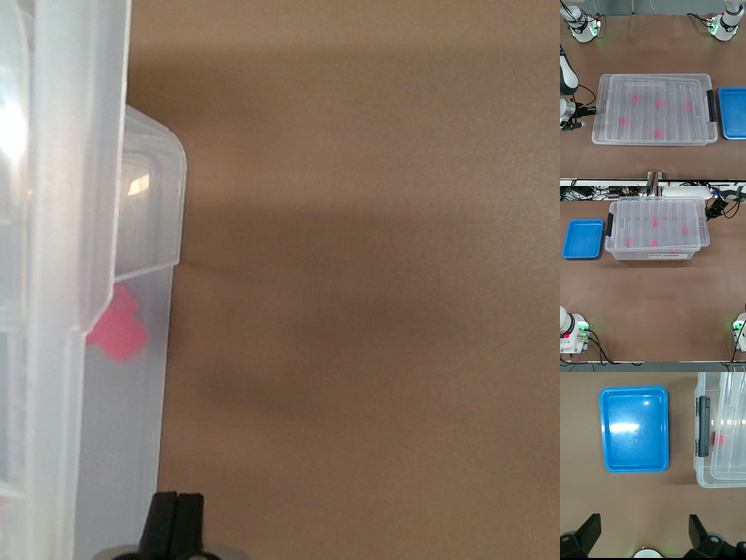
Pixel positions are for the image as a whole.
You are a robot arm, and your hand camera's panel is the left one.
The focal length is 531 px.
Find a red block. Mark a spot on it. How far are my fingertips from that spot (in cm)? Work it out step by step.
Where the fingertips would meet: pixel (177, 522), depth: about 16.4 cm
Red block: pixel (116, 327), depth: about 28.8 cm
Ahead = object depth - fingertip depth = 28.8 - 16.4 = 12.4 cm
Right of the fingertips: about -4.1 cm
Down from the fingertips: about -6.1 cm
Total distance = sqrt(ahead^2 + right^2 + down^2) = sqrt(12.4^2 + (-4.1)^2 + (-6.1)^2) = 14.4 cm
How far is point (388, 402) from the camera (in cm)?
27.1
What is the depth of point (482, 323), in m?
0.25
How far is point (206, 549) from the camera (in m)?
0.33
